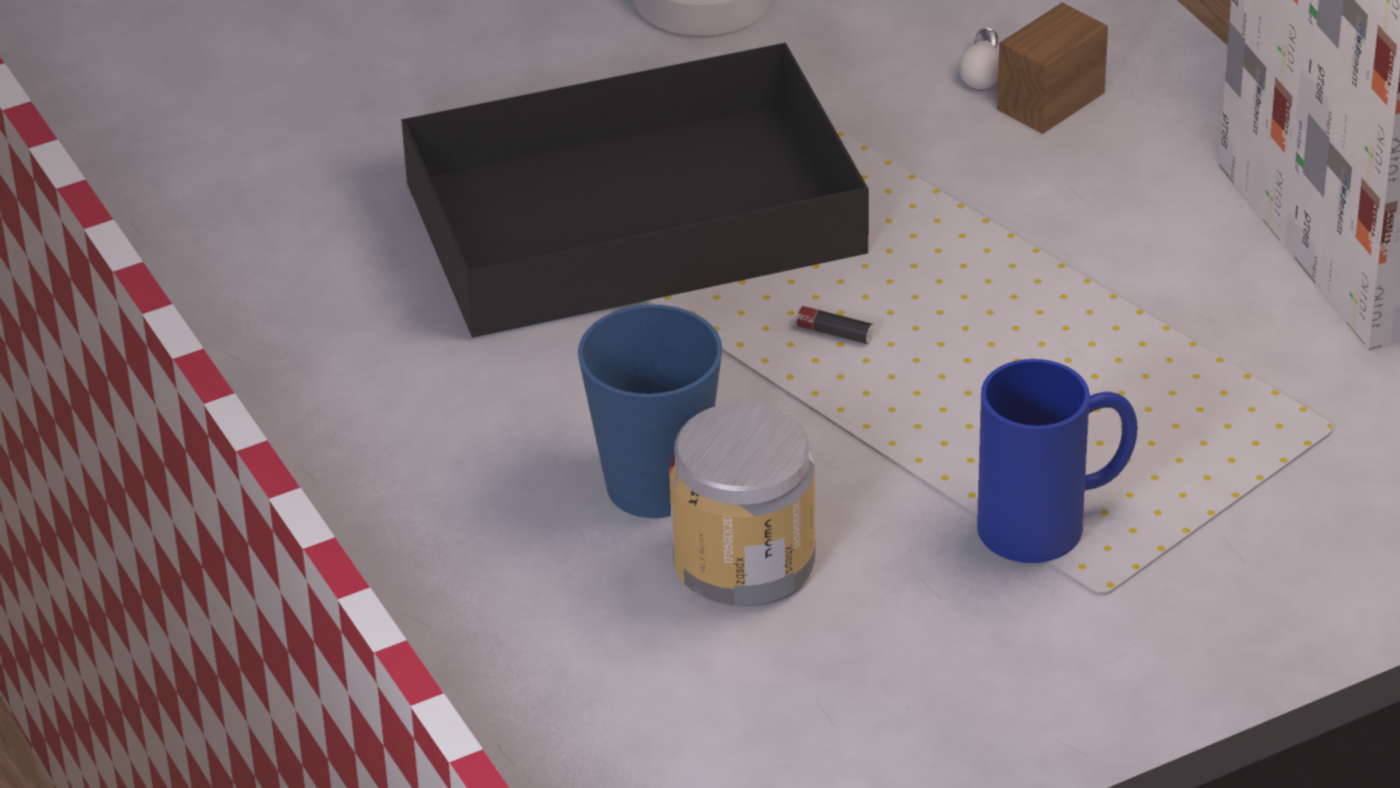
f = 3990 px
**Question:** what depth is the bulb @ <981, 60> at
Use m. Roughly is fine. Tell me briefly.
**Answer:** 2.8 m from the camera.

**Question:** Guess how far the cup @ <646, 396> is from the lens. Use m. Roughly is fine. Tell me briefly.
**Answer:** About 2.4 m from the camera.

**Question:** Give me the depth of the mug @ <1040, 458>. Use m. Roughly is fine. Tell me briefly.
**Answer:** The depth is 2.4 m.

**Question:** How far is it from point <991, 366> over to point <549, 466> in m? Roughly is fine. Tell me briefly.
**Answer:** Close to 0.3 m.

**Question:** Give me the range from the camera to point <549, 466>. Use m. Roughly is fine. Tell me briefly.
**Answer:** Roughly 2.5 m.

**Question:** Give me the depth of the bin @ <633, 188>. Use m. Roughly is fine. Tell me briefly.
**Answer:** 2.8 m.

